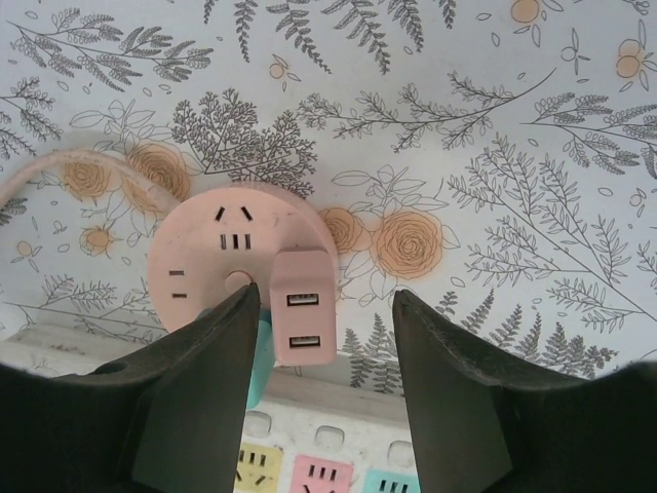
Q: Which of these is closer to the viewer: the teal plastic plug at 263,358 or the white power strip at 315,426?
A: teal plastic plug
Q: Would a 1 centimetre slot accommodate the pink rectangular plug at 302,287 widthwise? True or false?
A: False
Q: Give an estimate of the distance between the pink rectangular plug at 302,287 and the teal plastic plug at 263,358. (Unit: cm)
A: 4.2
